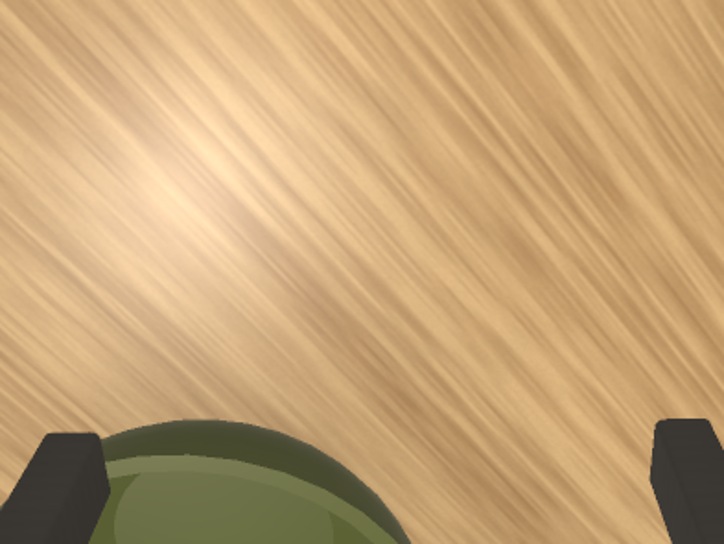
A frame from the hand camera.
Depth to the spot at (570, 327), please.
172 millimeters
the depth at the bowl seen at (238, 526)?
189 millimeters
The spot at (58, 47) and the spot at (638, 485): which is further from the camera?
the spot at (638, 485)
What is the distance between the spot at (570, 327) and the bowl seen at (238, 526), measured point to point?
75 millimeters
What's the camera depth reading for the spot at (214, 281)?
170 millimeters
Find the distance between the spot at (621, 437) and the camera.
182 millimeters
